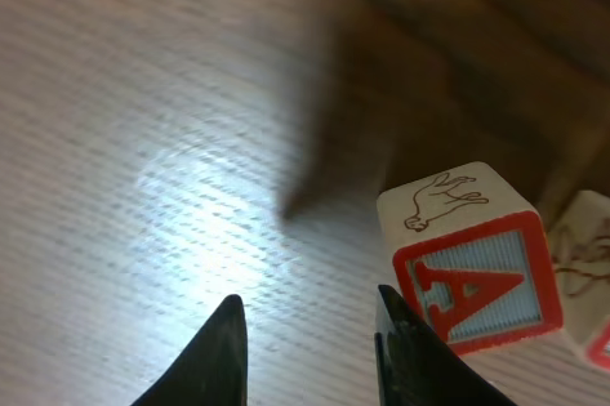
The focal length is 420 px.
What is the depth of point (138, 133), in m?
0.111
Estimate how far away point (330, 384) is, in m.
0.133
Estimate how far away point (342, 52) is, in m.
0.100
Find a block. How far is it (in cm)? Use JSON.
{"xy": [464, 235], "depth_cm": 8.0}
